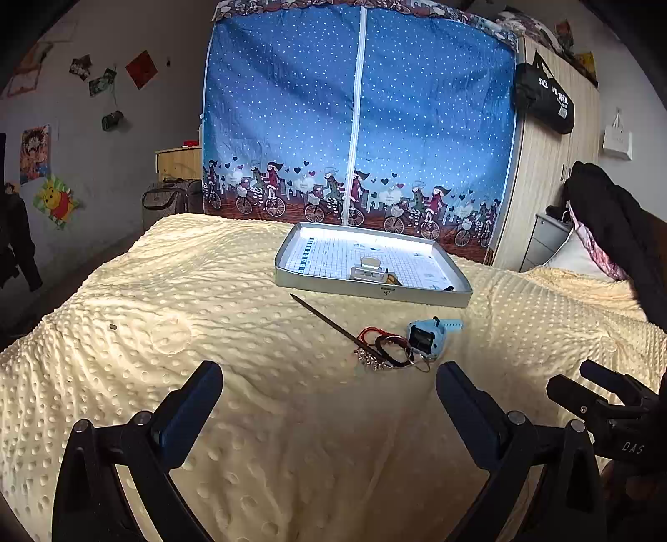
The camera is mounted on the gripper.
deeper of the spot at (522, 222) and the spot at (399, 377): spot at (522, 222)
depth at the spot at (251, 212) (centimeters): 120.3
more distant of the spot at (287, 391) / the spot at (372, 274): spot at (372, 274)
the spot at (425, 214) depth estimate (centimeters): 107.2
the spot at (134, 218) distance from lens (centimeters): 185.8
